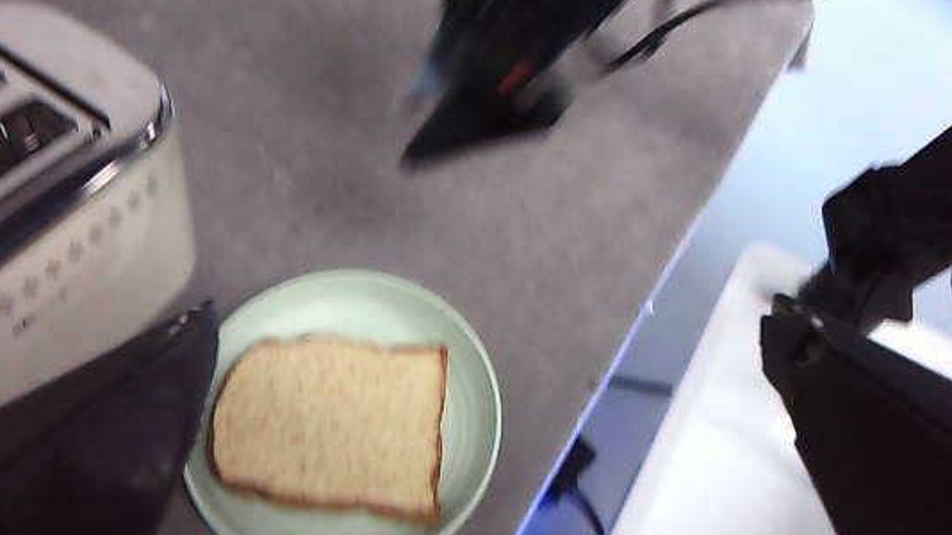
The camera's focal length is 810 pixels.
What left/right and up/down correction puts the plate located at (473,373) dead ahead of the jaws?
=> Left: 0.6 inches, down: 10.3 inches.
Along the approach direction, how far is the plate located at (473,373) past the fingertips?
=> Roughly 14.1 inches.
